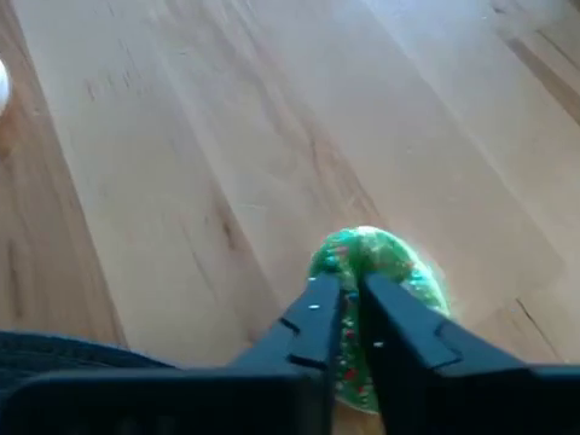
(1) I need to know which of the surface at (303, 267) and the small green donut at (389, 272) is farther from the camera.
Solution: surface at (303, 267)
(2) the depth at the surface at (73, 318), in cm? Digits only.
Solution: 11.7
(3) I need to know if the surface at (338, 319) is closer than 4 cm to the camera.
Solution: No
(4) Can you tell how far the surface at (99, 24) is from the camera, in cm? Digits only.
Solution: 16.2
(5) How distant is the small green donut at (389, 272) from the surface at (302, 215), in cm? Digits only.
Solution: 3.8
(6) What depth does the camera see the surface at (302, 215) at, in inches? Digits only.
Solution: 5.0
